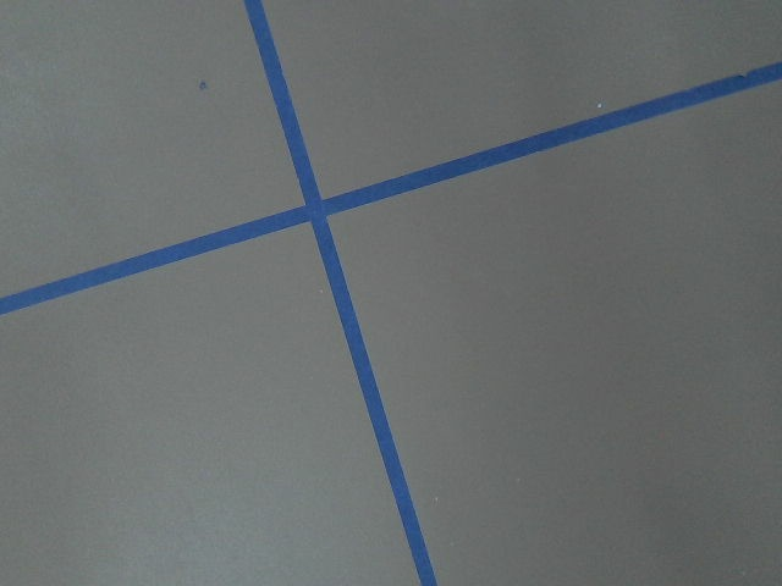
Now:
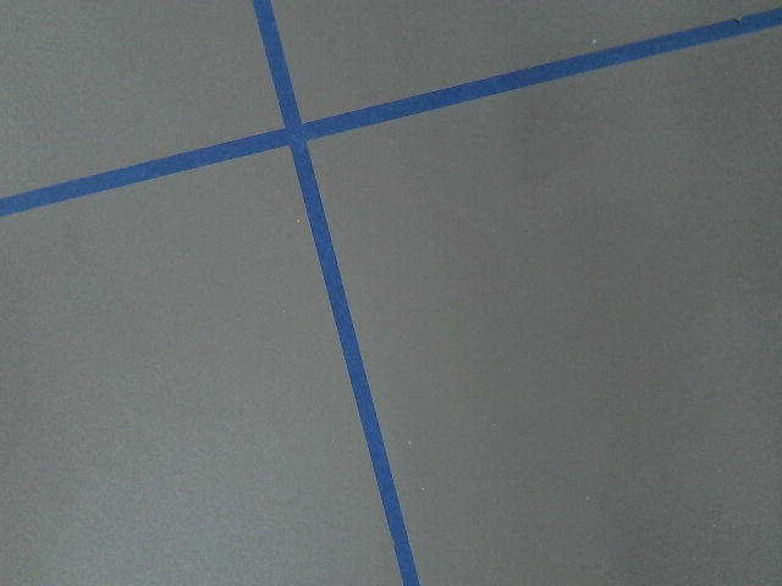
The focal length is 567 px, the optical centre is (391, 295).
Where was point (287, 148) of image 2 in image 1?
[308, 224]
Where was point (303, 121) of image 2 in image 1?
[323, 198]
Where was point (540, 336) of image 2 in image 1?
[561, 391]
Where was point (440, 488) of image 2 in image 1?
[469, 542]
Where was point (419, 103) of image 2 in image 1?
[432, 174]
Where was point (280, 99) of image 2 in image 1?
[300, 178]
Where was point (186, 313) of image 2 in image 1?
[220, 381]
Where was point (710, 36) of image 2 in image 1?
[715, 92]
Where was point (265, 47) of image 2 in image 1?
[285, 130]
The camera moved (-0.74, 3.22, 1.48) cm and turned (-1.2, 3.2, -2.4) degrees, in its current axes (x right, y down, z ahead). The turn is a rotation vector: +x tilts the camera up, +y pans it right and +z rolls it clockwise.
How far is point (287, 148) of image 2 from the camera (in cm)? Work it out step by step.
Same point in image 1: (308, 224)
Lens distortion: small
Without the rotation = (308, 224) rotated by (1.2, -3.2, 2.4) degrees = (278, 207)
Disparity in y = 207 - 148 = 59 px
Pixels from centre = 207 - 295 = -88 px
Depth = (focal length * move down - pixels from centre * move ahead) / disparity = (567 * 3.22 - (-88) * 1.48) / 59 = (1825.74 - (-130.24)) / 59 = 1955.98 / 59 = 33.2 cm
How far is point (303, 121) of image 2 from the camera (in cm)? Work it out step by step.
Same point in image 1: (323, 198)
Lens distortion: small
Without the rotation = (323, 198) rotated by (1.2, -3.2, 2.4) degrees = (295, 181)
Disparity in y = 181 - 121 = 60 px
Pixels from centre = 181 - 295 = -114 px
Depth = (focal length * move down - pixels from centre * move ahead) / disparity = (567 * 3.22 - (-114) * 1.48) / 60 = (1825.74 - (-168.72)) / 60 = 1994.46 / 60 = 33.2 cm
